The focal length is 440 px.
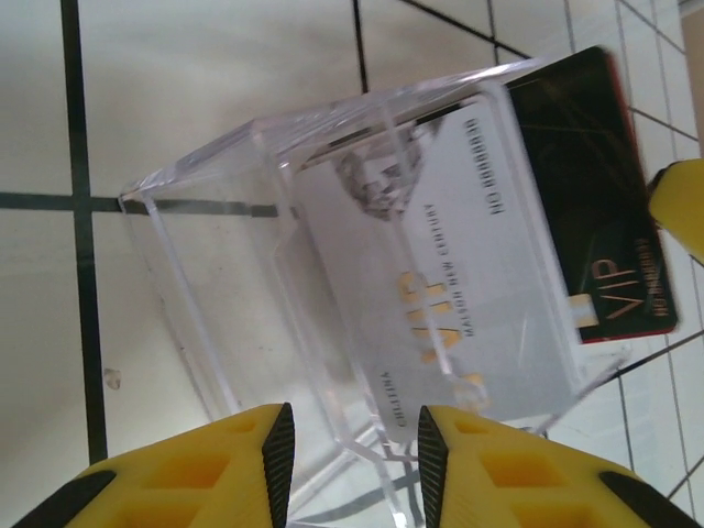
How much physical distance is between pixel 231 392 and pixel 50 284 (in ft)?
0.18

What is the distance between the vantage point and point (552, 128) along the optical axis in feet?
0.41

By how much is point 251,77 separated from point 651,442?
0.35 metres

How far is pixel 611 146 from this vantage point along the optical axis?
123 millimetres

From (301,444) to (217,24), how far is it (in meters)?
0.14

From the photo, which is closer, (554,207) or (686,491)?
(554,207)

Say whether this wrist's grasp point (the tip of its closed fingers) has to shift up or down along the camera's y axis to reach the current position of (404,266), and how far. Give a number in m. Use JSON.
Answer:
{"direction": "up", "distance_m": 0.034}

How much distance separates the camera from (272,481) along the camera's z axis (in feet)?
0.24

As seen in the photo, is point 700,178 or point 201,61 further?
point 201,61

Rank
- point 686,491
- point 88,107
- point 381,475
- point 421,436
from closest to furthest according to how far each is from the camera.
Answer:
point 421,436 < point 88,107 < point 381,475 < point 686,491

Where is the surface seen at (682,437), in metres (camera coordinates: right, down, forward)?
(0.267, 0.137, 0.346)

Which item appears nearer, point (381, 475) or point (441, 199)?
point (441, 199)

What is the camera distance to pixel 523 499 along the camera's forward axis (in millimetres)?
57

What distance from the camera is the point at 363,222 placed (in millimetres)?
122

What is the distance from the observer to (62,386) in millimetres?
101

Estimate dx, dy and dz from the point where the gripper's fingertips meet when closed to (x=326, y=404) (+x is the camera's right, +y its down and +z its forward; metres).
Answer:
(-0.009, 0.012, 0.051)

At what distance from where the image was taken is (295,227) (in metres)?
0.15

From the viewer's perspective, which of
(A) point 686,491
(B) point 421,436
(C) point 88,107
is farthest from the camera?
(A) point 686,491

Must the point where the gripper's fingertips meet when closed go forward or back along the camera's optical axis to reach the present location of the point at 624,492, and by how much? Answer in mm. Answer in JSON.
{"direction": "back", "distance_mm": 36}

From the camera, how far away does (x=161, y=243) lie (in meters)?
0.12

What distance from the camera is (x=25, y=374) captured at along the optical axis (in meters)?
0.10

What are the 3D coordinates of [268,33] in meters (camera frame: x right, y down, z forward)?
(-0.028, -0.080, 0.148)

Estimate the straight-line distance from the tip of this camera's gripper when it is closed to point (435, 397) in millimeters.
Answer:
37

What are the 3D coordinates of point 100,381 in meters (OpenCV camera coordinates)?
(-0.061, 0.028, 0.106)

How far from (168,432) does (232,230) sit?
0.06 metres

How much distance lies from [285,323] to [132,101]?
77mm
